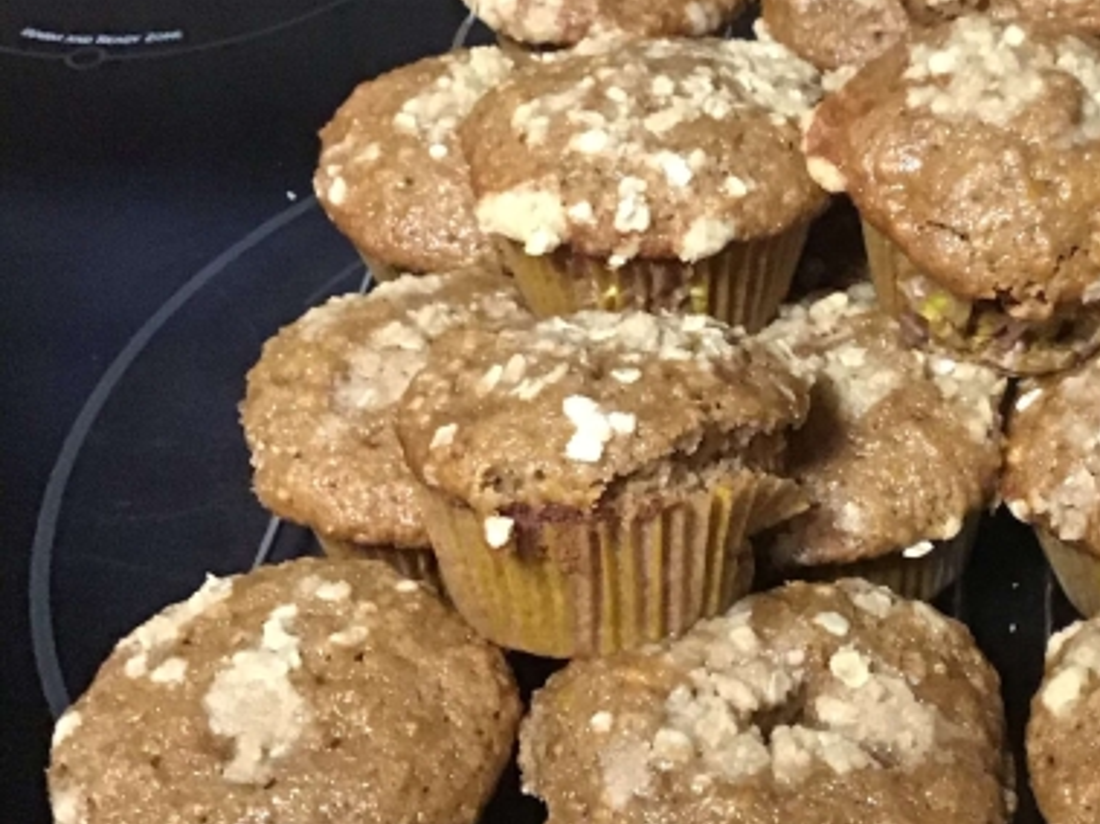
- Tell me how far into the scene the muffin near column 782, row 790 sits, measured from the camera. Answer in cm. Roughly is fine.
- 48 centimeters
- Tell me how far into the scene the point at column 933, row 526 sits, measured from the camera. Answer in cm. Roughly is fine.
- 53 centimeters
- Tell me how far into the scene the fluted paper cupcake liner near column 605, row 567 sits, measured from the camera. Answer in cm. Roughly is fine.
- 49 centimeters
- Tell me how far into the scene the point at column 129, row 207 sits, measured from the camera. Answer in cm. Roughly is fine.
- 65 centimeters
- Tell me how far into the scene the point at column 105, row 506 sits, measured from the camera. Answer in cm. Roughly is fine.
- 58 centimeters
- Tell me how far into the scene the point at column 4, row 442 sits, measured from the camera. Answer in cm. Roughly is fine.
- 59 centimeters
- How long would a straight line from the fluted paper cupcake liner near column 605, row 567 to the muffin near column 782, row 790 be in cm? Roughly is fine.
- 5 centimeters
